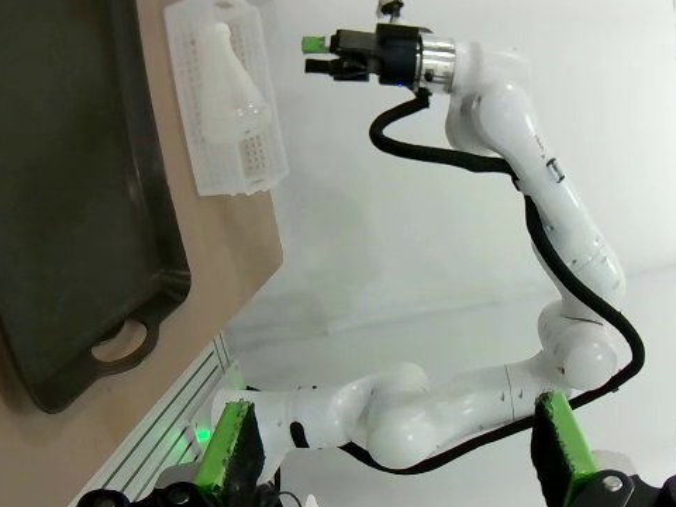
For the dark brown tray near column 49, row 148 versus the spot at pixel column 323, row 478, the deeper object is the spot at pixel column 323, row 478.
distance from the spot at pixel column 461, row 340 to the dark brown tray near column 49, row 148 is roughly 58 inches
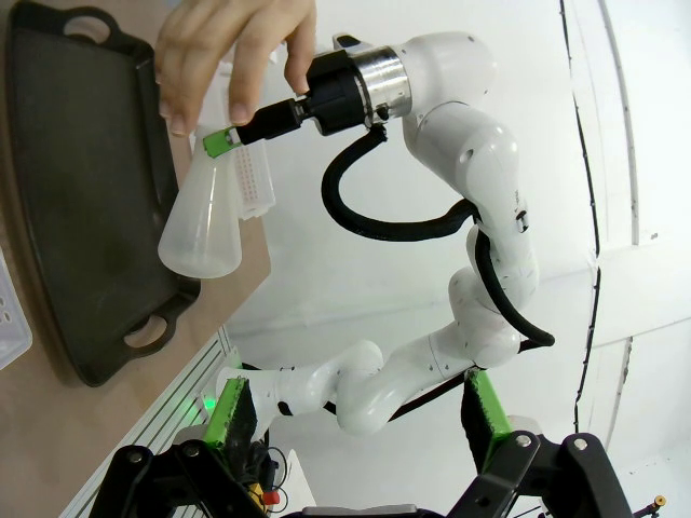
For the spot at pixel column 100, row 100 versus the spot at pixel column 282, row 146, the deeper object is the spot at pixel column 282, row 146.
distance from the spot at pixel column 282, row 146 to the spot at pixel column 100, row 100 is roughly 43 inches
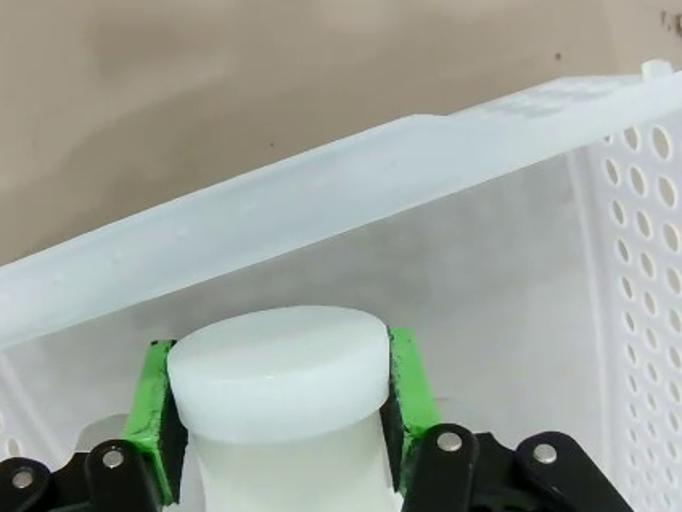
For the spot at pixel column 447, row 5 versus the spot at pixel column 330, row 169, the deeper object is the spot at pixel column 447, row 5.
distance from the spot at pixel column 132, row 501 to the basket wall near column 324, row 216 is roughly 2 inches
